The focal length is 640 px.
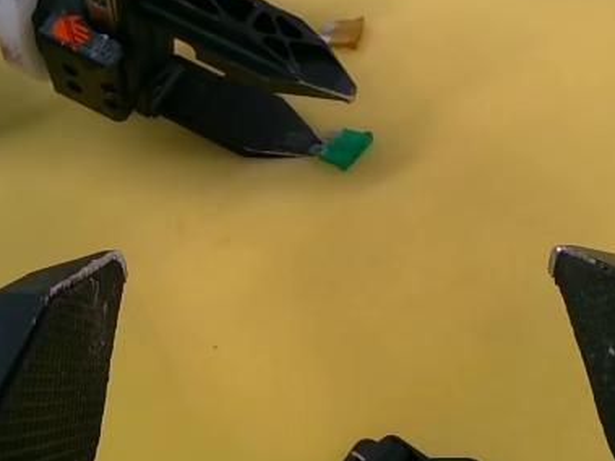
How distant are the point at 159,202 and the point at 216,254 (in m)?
0.04

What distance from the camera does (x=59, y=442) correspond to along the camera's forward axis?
7.4cm

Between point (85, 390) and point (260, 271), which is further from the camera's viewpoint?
point (260, 271)

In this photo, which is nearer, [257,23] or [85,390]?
[85,390]

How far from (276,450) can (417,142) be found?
0.13 m

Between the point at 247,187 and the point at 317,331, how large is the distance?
0.219 ft

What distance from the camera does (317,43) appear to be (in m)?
0.20

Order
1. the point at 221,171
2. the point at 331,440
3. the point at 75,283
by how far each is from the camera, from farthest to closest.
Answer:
the point at 221,171 > the point at 331,440 > the point at 75,283

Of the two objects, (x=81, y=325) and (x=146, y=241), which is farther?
(x=146, y=241)

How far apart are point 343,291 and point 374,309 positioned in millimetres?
12

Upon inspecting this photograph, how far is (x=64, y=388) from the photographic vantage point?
0.08 m

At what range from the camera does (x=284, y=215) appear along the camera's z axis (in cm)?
22.3

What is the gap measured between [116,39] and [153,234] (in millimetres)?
67

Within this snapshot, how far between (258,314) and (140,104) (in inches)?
3.69

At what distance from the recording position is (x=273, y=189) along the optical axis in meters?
0.23

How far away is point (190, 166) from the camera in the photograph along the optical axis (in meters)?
0.24

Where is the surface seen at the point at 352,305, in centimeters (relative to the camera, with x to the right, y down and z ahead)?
(1.3, 2.3, 19.6)

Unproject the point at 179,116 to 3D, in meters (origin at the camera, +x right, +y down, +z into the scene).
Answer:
(-0.049, -0.044, 0.240)

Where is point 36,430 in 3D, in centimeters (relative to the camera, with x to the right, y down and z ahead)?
(-2.9, 2.2, 6.8)

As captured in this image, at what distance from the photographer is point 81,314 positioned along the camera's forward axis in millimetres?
83

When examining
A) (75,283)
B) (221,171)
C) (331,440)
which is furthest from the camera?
(221,171)

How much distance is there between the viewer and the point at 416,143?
240 mm

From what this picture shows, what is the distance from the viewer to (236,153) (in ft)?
0.80
